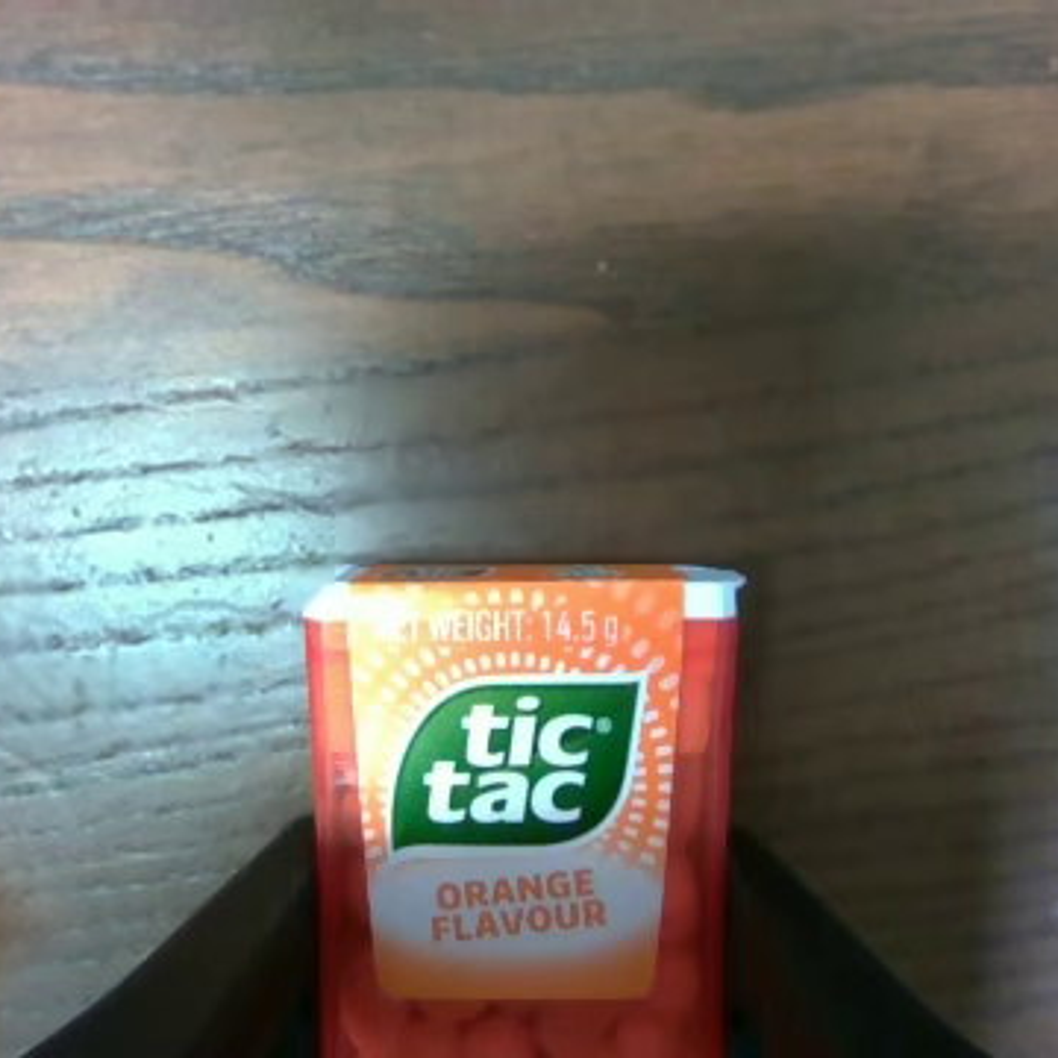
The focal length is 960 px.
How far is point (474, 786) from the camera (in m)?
0.079
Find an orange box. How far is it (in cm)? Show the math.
Position in the image: (518, 680)
Edge pixels: (318, 812), (727, 812)
Size in the image = 727 - 318 = 409 px
True size ≈ 3.4 cm
Distance = focal length · true size / size in the image = 960 · 3.4 / 409 = 8.0 cm
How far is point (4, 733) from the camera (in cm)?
9.7
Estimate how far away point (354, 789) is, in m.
0.079
